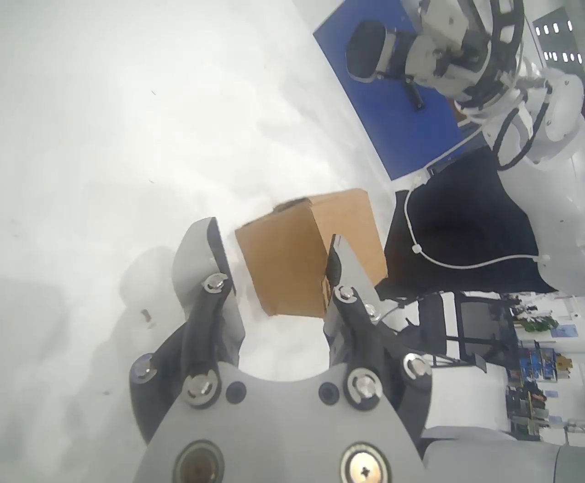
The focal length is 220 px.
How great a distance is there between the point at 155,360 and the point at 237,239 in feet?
0.407

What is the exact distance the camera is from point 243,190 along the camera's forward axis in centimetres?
20.7

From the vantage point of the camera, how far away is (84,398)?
10.3cm

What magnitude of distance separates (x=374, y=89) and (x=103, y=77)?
0.493 metres

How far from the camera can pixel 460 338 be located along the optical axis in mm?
1444

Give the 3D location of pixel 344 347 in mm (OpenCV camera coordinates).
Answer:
(21, 37, 75)

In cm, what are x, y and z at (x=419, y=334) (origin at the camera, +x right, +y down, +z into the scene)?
(82.7, 56.4, 129.8)

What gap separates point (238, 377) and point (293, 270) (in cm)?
9.9

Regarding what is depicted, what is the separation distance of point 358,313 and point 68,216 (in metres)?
0.161

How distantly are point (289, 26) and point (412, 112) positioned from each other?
0.298 metres

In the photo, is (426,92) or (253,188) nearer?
(253,188)

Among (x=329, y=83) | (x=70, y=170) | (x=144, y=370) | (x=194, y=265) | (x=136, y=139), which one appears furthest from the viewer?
(x=329, y=83)

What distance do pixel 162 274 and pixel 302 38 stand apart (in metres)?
0.464

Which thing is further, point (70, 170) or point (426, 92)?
point (426, 92)

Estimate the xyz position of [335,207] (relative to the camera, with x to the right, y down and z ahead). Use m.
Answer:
(0.036, -0.024, 0.153)

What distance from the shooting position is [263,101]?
0.259 m

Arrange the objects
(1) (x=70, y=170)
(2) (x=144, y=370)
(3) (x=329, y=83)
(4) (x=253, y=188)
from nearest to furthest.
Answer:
(2) (x=144, y=370), (1) (x=70, y=170), (4) (x=253, y=188), (3) (x=329, y=83)

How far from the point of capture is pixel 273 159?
24.6 cm

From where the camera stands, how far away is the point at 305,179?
27.8cm

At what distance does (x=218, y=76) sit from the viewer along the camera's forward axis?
0.220m

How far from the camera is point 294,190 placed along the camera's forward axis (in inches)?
10.14

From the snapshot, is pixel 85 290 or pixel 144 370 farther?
pixel 85 290

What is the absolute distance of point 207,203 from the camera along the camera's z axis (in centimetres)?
17.9
